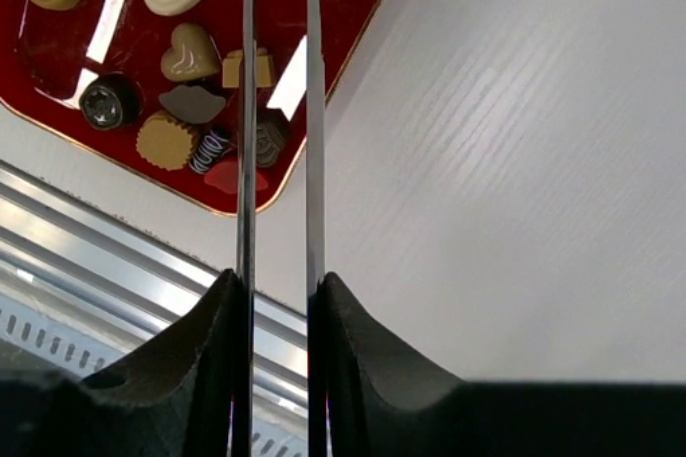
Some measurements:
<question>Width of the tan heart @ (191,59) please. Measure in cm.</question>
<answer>2.6 centimeters.</answer>
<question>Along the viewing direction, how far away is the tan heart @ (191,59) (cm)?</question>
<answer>25.2 centimeters.</answer>
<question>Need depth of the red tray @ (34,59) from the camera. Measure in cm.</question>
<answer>27.3 centimeters.</answer>
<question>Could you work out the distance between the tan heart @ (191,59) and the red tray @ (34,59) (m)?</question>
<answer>0.089 meters.</answer>
